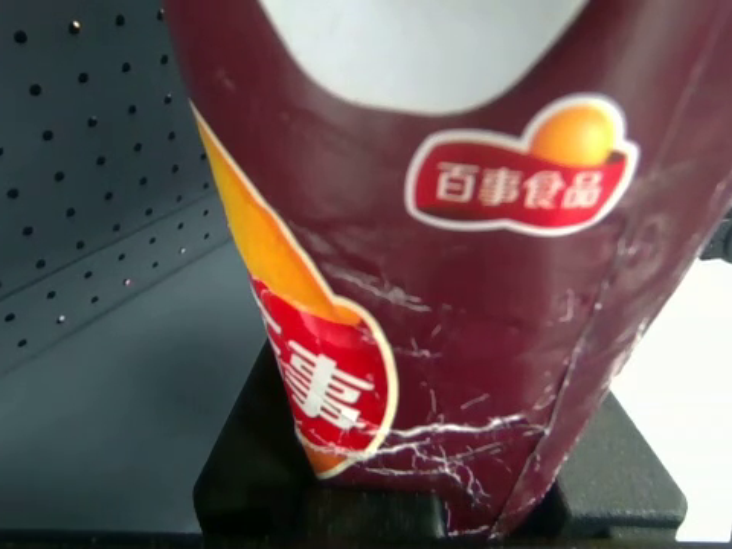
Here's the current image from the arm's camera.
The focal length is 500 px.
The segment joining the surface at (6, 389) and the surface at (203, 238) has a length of 7 in.
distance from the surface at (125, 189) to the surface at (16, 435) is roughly 6 in
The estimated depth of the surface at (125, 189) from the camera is 13 in.
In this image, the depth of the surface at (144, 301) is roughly 15 in.
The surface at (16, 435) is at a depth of 11 in.
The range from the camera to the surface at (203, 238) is 16 in.
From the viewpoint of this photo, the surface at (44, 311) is 12 in away.
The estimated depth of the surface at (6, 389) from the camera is 12 in.
